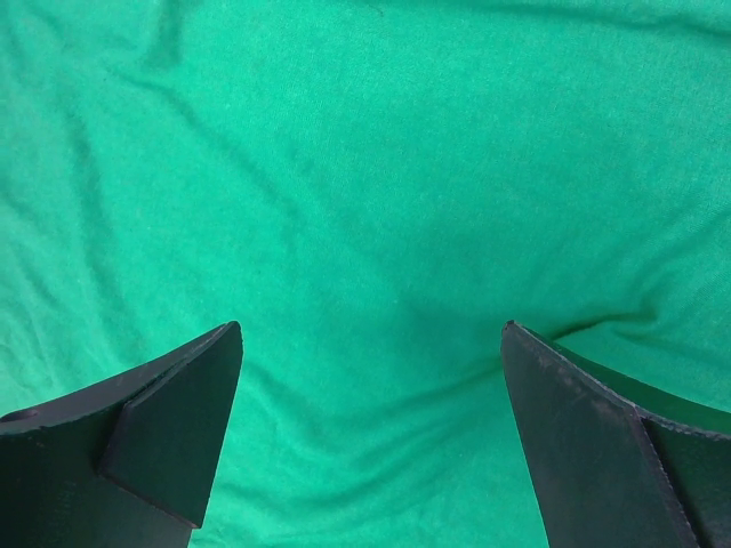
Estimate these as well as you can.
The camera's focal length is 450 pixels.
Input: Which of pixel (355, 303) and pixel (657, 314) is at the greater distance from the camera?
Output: My answer is pixel (355, 303).
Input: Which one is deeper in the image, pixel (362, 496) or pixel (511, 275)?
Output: Probably pixel (362, 496).
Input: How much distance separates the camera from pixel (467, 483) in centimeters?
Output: 20.1 cm.
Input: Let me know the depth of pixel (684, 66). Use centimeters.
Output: It's about 15.1 cm away.
